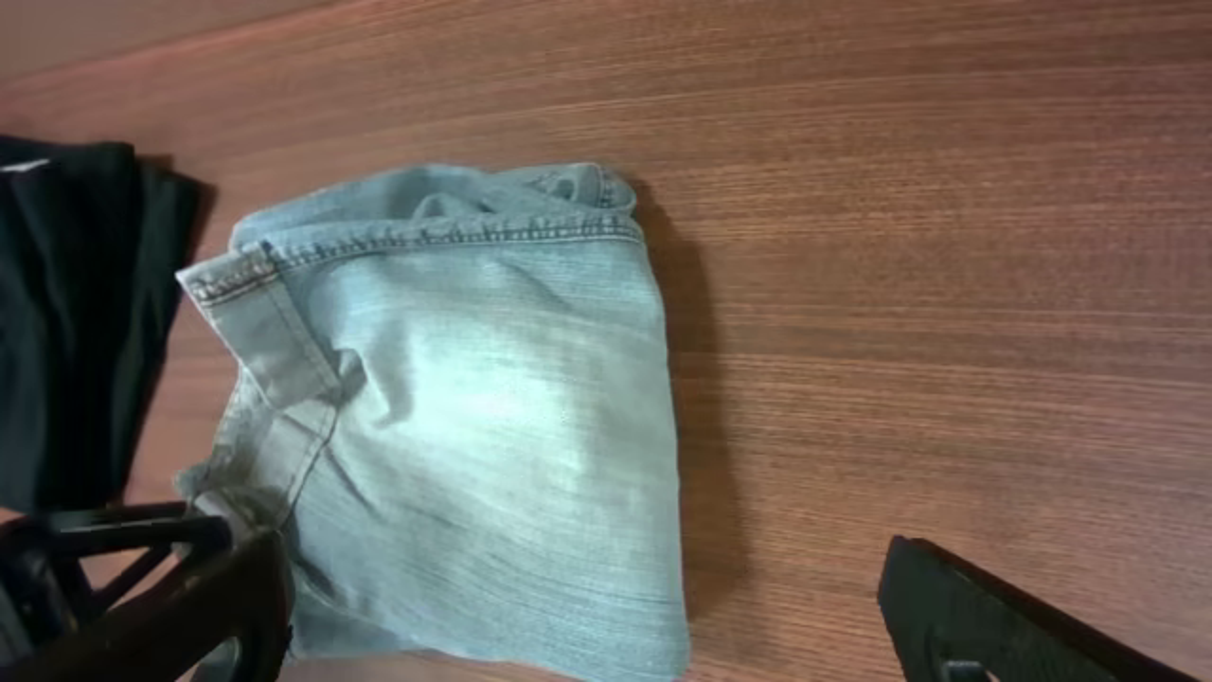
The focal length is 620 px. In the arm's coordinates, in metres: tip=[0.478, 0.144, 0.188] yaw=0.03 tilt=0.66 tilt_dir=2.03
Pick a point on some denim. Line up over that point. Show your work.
Denim: pixel (427, 302)
Going straight down, the gripper lands at: (735, 482)
Error right in the picture ≈ -0.143 m
Error up in the picture ≈ 0.085 m
Picture right, in the arm's axes = (cos(yaw), sin(yaw)) = (cos(0.03), sin(0.03)) = (1.000, 0.030)
Picture up, in the arm's axes = (-sin(yaw), cos(yaw)) = (-0.030, 1.000)
Move = error right * picture right + error up * picture up = -0.143 * (1.000, 0.030) + 0.085 * (-0.030, 1.000) = (-0.146, 0.081) m
Goal = tip + move = (0.478, 0.144) + (-0.146, 0.081) = (0.332, 0.225) m
Length of the move = sqrt((-0.146)^2 + 0.081^2) = 0.167 m
Already lined up (within 0.02 m)? 0.167 >= 0.02, so no
